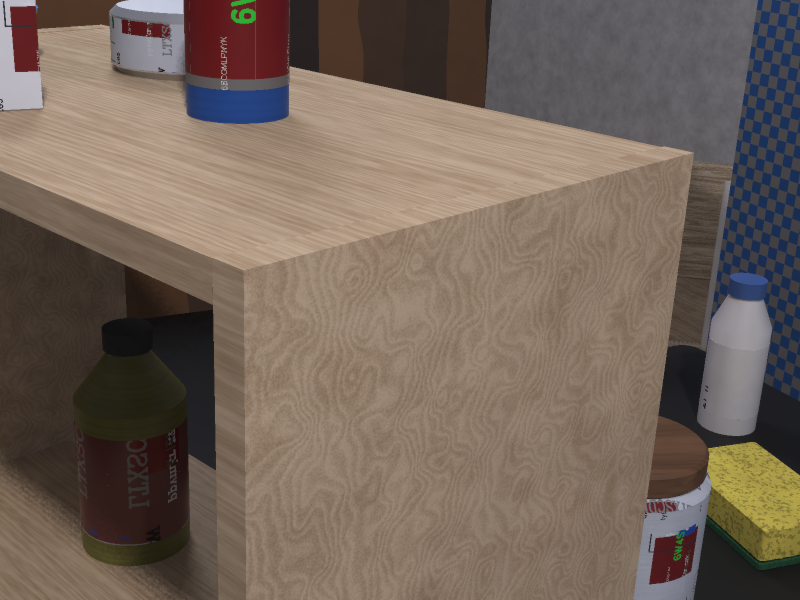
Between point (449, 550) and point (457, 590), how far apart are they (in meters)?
0.022

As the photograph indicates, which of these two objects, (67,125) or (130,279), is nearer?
(67,125)

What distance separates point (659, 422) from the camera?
2.173ft

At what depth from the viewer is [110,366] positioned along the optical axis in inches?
26.65

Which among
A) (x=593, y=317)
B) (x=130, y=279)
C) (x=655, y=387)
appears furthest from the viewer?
(x=130, y=279)

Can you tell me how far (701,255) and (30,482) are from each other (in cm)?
177.7

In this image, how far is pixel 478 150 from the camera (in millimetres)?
478

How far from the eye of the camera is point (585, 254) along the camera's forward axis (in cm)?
44.9

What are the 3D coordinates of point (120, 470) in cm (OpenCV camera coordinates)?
(-16.8, 10.3, 67.9)

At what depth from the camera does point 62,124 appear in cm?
49.2

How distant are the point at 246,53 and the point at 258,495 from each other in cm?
22.5

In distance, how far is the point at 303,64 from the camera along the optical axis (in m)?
1.199

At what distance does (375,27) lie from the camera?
1222mm

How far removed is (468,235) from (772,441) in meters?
0.623

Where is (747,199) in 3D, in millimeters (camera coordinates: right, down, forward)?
(435, -126, 1413)

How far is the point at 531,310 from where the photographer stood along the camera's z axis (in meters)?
0.433

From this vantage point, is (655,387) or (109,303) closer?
(655,387)
